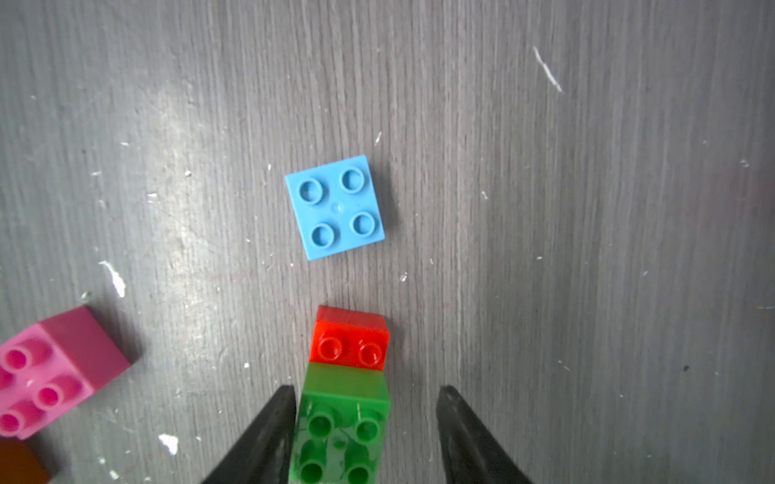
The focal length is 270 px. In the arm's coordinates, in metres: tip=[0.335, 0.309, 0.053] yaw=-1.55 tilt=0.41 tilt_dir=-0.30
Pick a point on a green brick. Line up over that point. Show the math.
Green brick: at (341, 423)
Where the gripper would land: (378, 398)
Offset right in the picture ≈ -0.012 m
Offset up in the picture ≈ -0.006 m
Picture right, in the arm's axes = (cos(yaw), sin(yaw)) = (cos(-1.55), sin(-1.55)) = (0.021, -1.000)
Picture up, in the arm's axes = (-sin(yaw), cos(yaw)) = (1.000, 0.021)
Move = offset right · picture right + offset up · picture up = -0.012 · (0.021, -1.000) + (-0.006) · (1.000, 0.021) = (-0.006, 0.012) m
New position = tip + move = (0.335, 0.309) + (-0.006, 0.012) = (0.329, 0.321) m
Length of the move = √((-0.006)² + 0.012²) = 0.013 m
Lined up to begin with (within 0.02 m)? 0.013 < 0.02, so yes
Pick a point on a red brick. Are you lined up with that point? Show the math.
Red brick: at (348, 343)
Where the gripper would land: (378, 398)
Offset right in the picture ≈ -0.010 m
Offset up in the picture ≈ 0.012 m
Picture right, in the arm's axes = (cos(yaw), sin(yaw)) = (cos(-1.55), sin(-1.55)) = (0.021, -1.000)
Picture up, in the arm's axes = (-sin(yaw), cos(yaw)) = (1.000, 0.021)
Move = offset right · picture right + offset up · picture up = -0.010 · (0.021, -1.000) + 0.012 · (1.000, 0.021) = (0.012, 0.010) m
New position = tip + move = (0.335, 0.309) + (0.012, 0.010) = (0.347, 0.319) m
Length of the move = √(0.012² + 0.010²) = 0.016 m
Lined up (within 0.02 m)? 0.016 < 0.02, so yes
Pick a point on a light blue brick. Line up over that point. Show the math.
Light blue brick: at (334, 207)
Where the gripper would land: (378, 398)
Offset right in the picture ≈ -0.016 m
Offset up in the picture ≈ 0.062 m
Picture right, in the arm's axes = (cos(yaw), sin(yaw)) = (cos(-1.55), sin(-1.55)) = (0.021, -1.000)
Picture up, in the arm's axes = (-sin(yaw), cos(yaw)) = (1.000, 0.021)
Move = offset right · picture right + offset up · picture up = -0.016 · (0.021, -1.000) + 0.062 · (1.000, 0.021) = (0.062, 0.017) m
New position = tip + move = (0.335, 0.309) + (0.062, 0.017) = (0.397, 0.326) m
Length of the move = √(0.062² + 0.017²) = 0.064 m
Lined up to begin with (within 0.02 m)? 0.064 ≥ 0.02, so no
